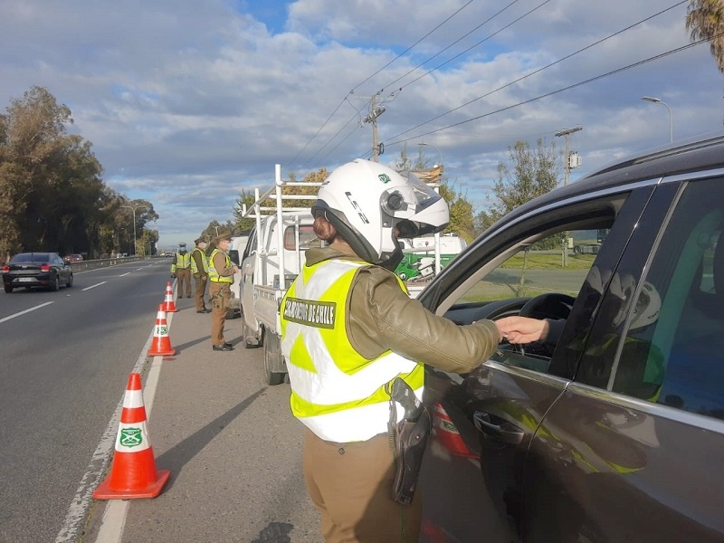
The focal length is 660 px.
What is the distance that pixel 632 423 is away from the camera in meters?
1.59

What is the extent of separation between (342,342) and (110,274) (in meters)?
41.7

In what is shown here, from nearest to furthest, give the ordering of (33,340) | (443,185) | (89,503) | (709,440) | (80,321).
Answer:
(709,440) < (89,503) < (33,340) < (80,321) < (443,185)

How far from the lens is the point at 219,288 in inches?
412

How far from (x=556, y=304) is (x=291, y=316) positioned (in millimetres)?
1394

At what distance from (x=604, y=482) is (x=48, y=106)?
6028 cm

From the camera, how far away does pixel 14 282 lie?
2456 centimetres

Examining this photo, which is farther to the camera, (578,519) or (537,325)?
(537,325)

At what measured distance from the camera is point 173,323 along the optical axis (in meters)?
14.5

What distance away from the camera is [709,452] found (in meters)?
1.39

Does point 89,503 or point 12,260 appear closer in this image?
point 89,503

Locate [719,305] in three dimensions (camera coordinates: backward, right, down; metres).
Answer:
(-1.60, 0.87, 0.08)

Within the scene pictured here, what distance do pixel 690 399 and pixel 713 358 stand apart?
0.11 m

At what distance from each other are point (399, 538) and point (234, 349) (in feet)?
29.5

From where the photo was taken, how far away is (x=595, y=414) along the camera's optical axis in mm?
1690

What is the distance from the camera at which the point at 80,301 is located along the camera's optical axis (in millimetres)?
20094

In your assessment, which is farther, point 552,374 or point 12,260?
point 12,260

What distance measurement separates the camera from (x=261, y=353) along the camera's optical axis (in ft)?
34.0

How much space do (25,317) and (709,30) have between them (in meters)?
17.0

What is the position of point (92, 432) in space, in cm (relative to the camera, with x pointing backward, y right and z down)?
(-612, -250, 149)

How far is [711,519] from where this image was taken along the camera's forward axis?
52.2 inches

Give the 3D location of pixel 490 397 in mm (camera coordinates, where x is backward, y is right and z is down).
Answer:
(-2199, 431, 421)

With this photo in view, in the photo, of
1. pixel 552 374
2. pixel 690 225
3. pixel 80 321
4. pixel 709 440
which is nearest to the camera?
pixel 709 440
